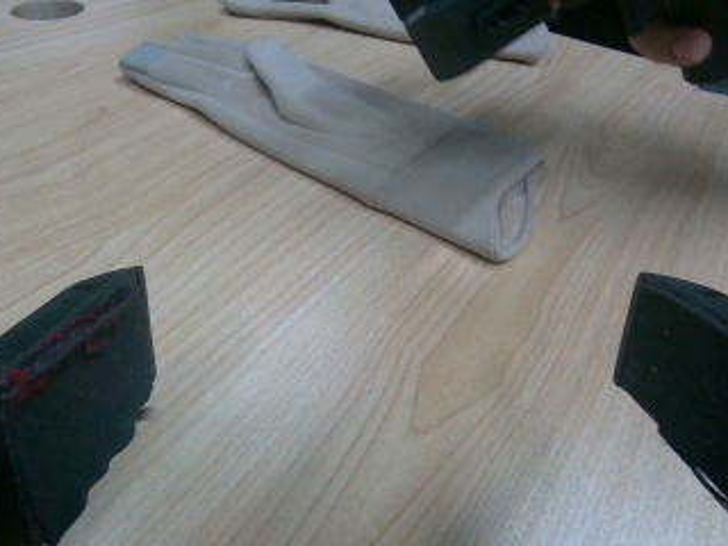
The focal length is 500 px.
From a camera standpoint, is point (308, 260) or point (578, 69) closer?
point (308, 260)

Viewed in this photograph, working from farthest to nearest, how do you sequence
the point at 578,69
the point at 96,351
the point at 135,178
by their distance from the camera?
the point at 578,69, the point at 135,178, the point at 96,351

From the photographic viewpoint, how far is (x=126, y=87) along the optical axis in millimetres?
274

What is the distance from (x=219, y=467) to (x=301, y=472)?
0.069 ft

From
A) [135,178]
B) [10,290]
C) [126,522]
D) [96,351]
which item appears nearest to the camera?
[96,351]

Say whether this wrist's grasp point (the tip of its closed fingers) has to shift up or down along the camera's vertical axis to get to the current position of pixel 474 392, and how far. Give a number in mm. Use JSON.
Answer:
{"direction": "down", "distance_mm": 28}

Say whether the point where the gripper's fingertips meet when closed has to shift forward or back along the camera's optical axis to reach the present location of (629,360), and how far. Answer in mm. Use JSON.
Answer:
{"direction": "back", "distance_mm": 24}

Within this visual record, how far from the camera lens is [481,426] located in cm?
14.2

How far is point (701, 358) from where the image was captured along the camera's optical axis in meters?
0.07

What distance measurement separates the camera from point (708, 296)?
0.08 m

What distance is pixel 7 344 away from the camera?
0.06 meters

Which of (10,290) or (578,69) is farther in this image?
(578,69)

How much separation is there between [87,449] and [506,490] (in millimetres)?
104

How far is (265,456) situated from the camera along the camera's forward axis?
129mm

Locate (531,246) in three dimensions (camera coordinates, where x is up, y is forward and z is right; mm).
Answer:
(11, 204, 67)

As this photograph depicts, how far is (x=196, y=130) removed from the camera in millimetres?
245

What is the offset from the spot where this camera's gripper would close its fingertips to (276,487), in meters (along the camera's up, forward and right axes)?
(-0.047, 0.009, -0.026)

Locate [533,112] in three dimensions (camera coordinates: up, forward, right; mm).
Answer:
(94, 294, 99)

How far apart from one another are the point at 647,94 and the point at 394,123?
0.629ft

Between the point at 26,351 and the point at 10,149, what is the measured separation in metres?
0.21

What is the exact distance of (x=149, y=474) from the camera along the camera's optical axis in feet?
0.40

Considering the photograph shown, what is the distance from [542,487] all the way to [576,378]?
40 millimetres

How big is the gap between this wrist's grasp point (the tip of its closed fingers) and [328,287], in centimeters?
6.4

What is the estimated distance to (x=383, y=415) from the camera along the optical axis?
14.2cm

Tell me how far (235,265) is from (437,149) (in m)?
0.11

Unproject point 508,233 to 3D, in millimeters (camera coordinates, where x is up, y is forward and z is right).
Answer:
(16, 201, 58)

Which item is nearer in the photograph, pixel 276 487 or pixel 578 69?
pixel 276 487
